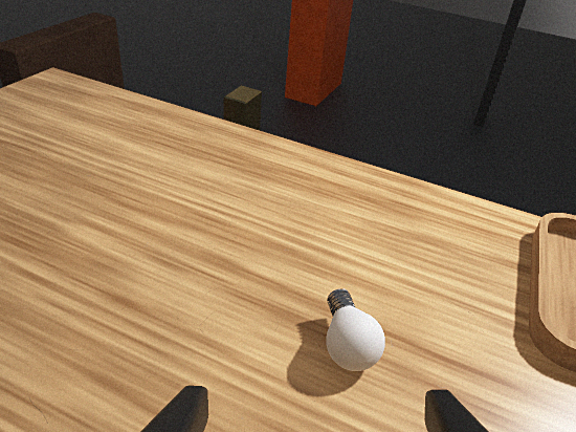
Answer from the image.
Prompt: Which is the closer of the two, the spot at pixel (456, 210) or the spot at pixel (178, 335)?
Response: the spot at pixel (178, 335)

Prompt: Which is the closer of the two, the spot at pixel (501, 156) or the spot at pixel (377, 411)?
Response: the spot at pixel (377, 411)

Prompt: Which is the closer of the two, the bulb @ (353, 333) or the spot at pixel (257, 174)?
Response: the bulb @ (353, 333)

Prompt: Which is the closer of the two, the spot at pixel (399, 387) or the spot at pixel (31, 237)?
Response: the spot at pixel (399, 387)

Prompt: how far is it the spot at pixel (501, 156) to the spot at pixel (399, 387)
Response: 239.3 centimeters

